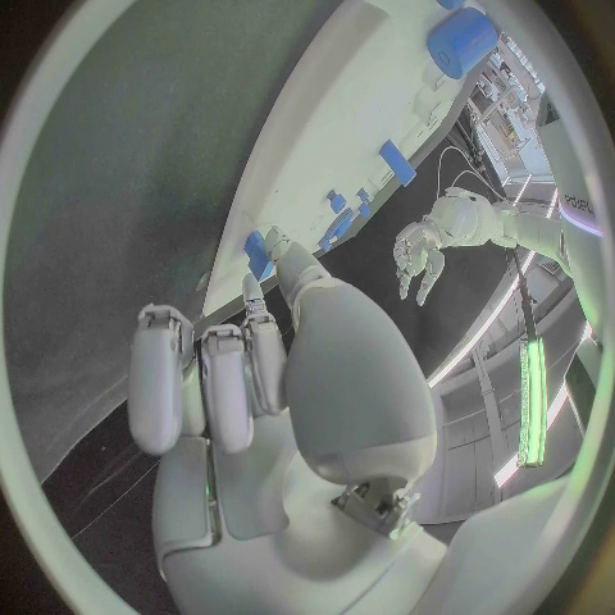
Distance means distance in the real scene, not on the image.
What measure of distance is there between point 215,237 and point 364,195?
0.731ft

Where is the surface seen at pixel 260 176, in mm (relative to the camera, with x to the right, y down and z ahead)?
(-21, -54, 78)

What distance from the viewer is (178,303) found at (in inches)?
4.58

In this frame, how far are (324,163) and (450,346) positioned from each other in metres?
1.540

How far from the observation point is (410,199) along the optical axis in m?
0.674

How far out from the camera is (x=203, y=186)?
0.063 m

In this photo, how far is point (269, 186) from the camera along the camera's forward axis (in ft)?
0.274

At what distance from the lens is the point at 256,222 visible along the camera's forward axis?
10.5 cm

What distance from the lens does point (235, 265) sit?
0.146 m

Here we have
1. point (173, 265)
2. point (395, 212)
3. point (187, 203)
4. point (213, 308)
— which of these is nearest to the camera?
point (187, 203)

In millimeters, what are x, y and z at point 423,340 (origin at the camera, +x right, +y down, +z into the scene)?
(921, 200, 1110)

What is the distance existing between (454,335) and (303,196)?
1505mm

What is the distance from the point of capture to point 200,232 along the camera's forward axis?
85mm

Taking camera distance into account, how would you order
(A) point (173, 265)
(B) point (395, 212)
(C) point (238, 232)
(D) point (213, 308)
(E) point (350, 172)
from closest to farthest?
(A) point (173, 265), (C) point (238, 232), (E) point (350, 172), (D) point (213, 308), (B) point (395, 212)

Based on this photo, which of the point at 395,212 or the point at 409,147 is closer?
the point at 409,147

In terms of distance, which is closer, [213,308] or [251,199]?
[251,199]

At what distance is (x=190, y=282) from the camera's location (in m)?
0.112

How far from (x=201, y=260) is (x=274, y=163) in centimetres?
7.1

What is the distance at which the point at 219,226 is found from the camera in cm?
9.5

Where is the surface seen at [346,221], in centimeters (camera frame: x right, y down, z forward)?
(7.6, -11.8, 27.4)

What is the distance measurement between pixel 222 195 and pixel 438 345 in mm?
1524

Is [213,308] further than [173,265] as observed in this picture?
Yes

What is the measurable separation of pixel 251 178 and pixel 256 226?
0.033 meters
